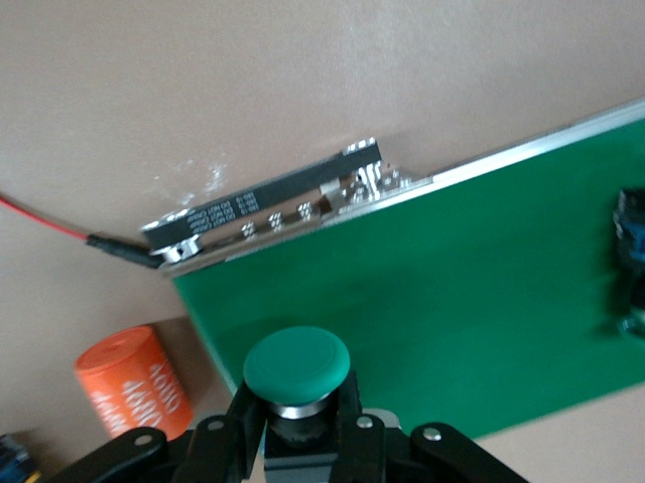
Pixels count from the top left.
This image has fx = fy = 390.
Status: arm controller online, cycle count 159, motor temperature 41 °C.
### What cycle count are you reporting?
My cycle count is 159.

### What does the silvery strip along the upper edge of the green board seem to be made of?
Shiny metal

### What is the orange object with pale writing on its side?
It is a small orange cylinder, like a little can or tub, with pale lettering on it.

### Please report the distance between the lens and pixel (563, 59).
Roughly 23.5 centimeters.

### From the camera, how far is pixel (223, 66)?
The depth is 22.1 centimeters.

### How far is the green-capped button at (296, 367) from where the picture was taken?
Estimated at 13.6 centimeters.

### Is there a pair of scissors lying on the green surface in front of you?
No, I don't see any scissors on the green surface.

